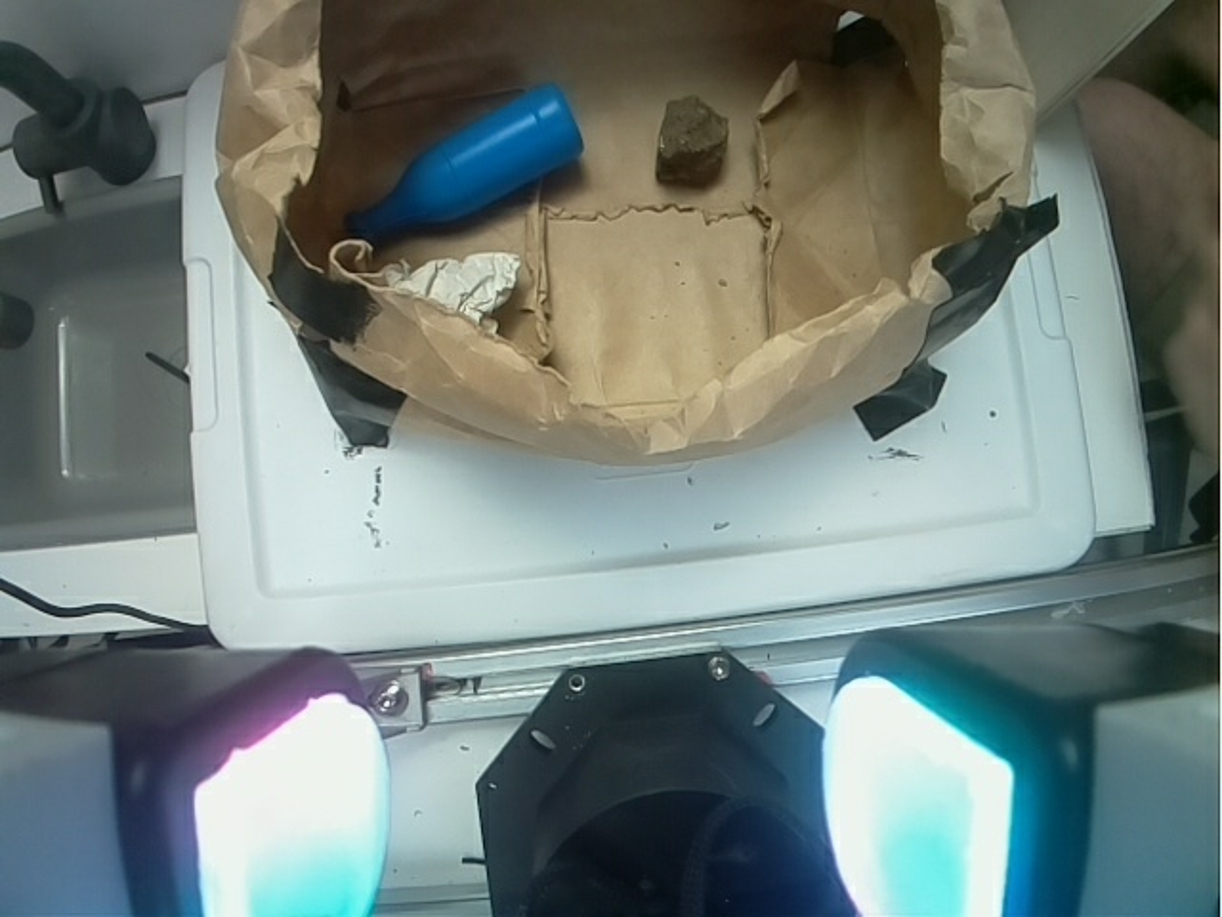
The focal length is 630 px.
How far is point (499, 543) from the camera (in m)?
0.284
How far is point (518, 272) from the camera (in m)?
0.267
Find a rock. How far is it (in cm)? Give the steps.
Location: (692, 140)
Edges: (687, 185), (697, 98)
Apparent size = √((697 - 687)² + (185 - 98)²) = 88 px
Physical size ≈ 3.7 cm
Distance from the camera = focal length · physical size / apparent size = 630 · 3.7 / 88 = 26.5 cm
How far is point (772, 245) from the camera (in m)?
0.286
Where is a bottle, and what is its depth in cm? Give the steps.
Location: (459, 167)
Edges: (357, 232), (571, 114)
Apparent size = √((571 - 357)² + (232 - 114)²) = 244 px
Physical size ≈ 11.0 cm
Distance from the camera = focal length · physical size / apparent size = 630 · 11.0 / 244 = 28.4 cm
